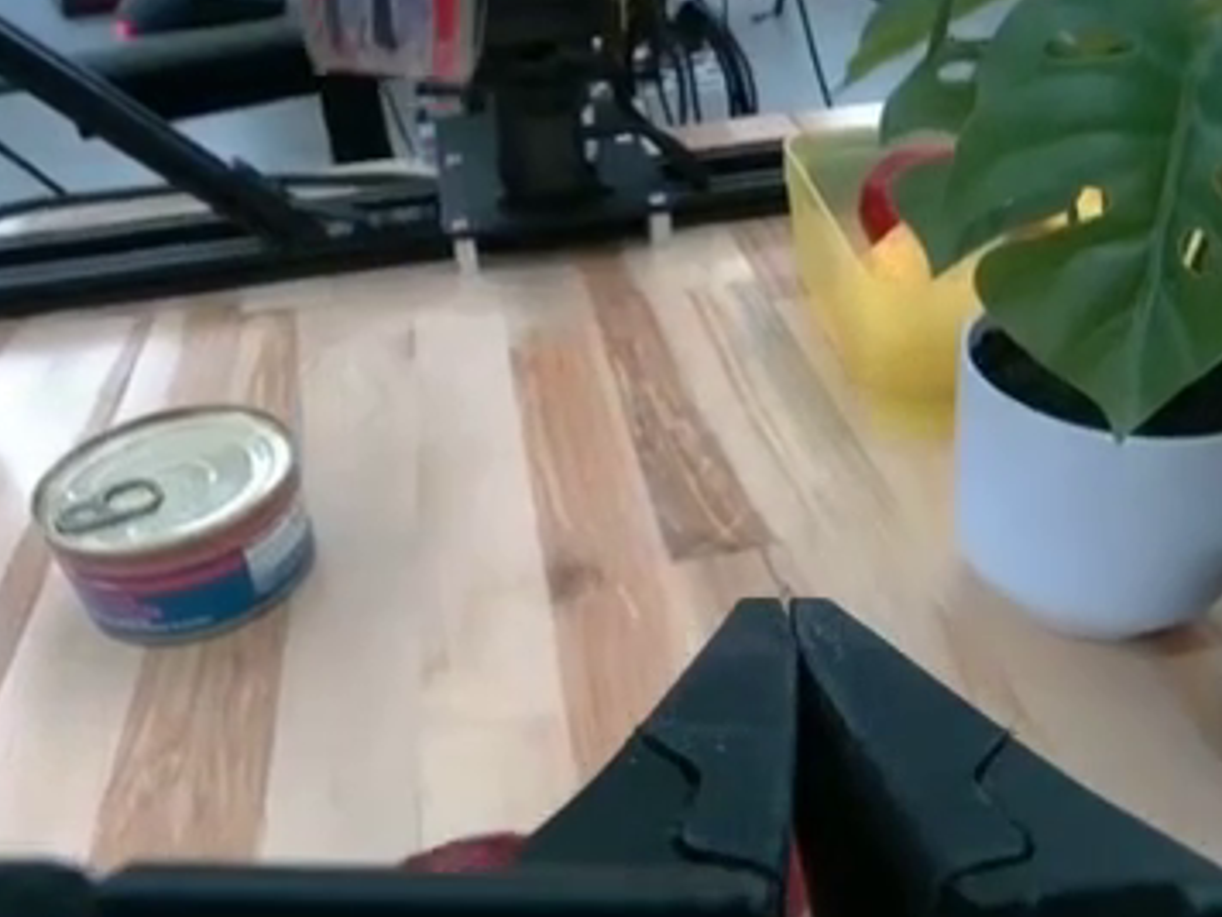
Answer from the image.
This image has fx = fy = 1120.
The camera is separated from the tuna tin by 36.8 cm.
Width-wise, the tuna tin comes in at 7.7 cm.
